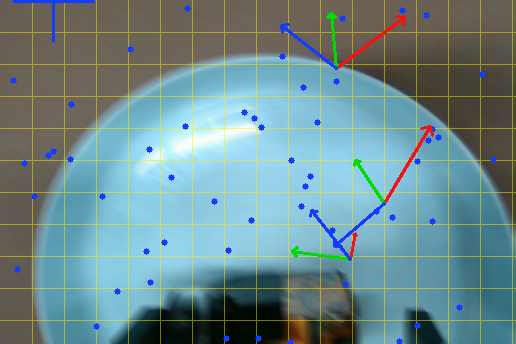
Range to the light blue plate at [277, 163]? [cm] 15.7
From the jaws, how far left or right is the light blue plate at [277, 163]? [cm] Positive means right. -0.3
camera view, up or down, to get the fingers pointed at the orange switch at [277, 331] up
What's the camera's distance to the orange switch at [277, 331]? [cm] 13.8
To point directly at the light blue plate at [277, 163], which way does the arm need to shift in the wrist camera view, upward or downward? up
